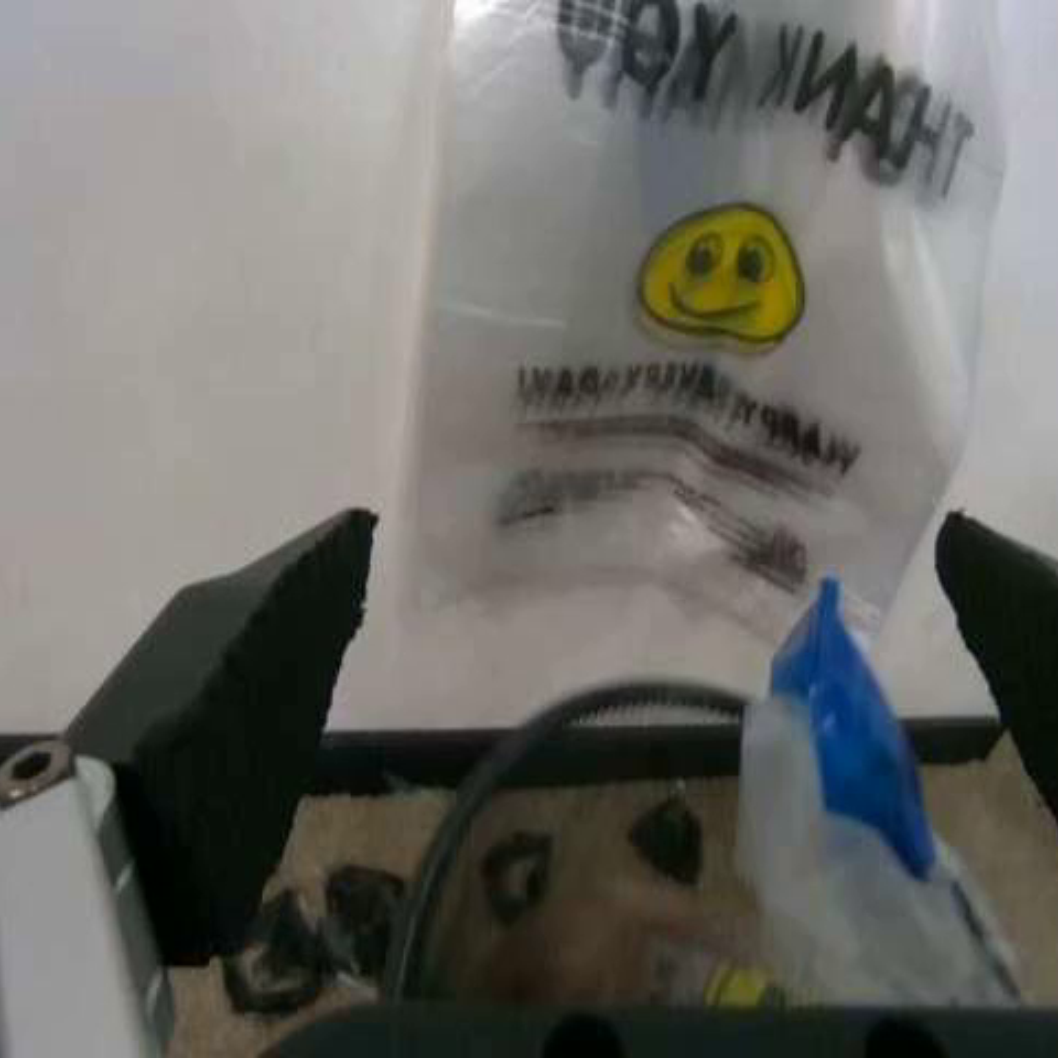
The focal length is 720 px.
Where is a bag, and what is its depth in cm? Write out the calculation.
Location: (713, 230)
Edges: (432, 278), (976, 328)
Size in the image = √((976 − 432)² + (328 − 278)²) = 546 px
Real size ≈ 29.2 cm
Distance from the camera = focal length × real size / size in the image = 720 × 29.2 / 546 = 38.5 cm
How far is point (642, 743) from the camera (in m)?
0.61
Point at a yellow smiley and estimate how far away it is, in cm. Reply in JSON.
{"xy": [721, 276], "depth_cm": 39.9}
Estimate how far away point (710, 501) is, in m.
0.47
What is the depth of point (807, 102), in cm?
35.9
